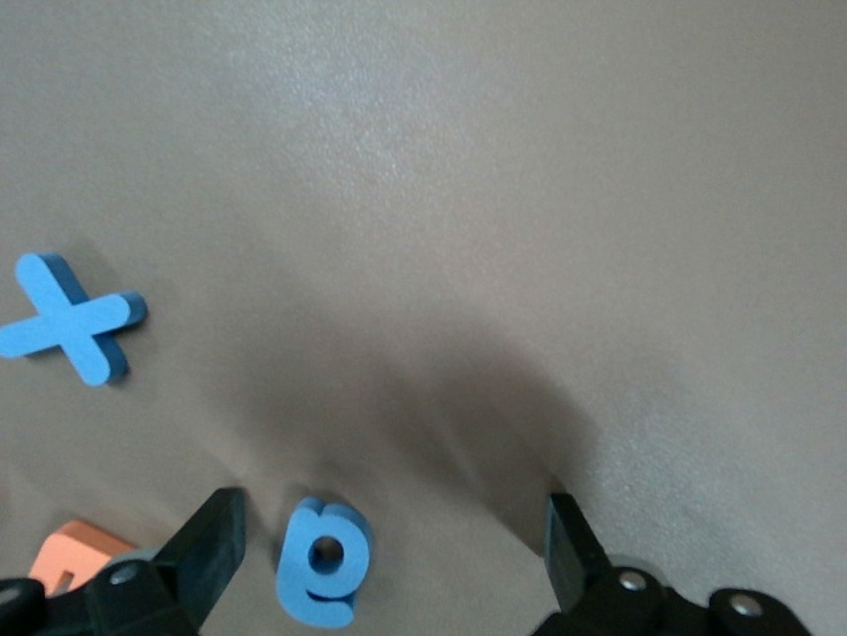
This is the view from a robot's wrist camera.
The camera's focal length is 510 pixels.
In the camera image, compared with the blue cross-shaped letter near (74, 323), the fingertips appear lower.
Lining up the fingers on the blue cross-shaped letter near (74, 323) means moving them 8.2 cm to the left and 6.5 cm up.
